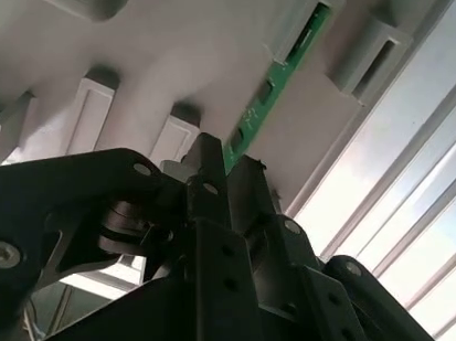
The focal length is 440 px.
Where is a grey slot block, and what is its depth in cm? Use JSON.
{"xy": [369, 64], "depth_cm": 19.7}
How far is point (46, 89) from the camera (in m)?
0.232
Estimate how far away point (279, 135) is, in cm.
24.2
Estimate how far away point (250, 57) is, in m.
0.221
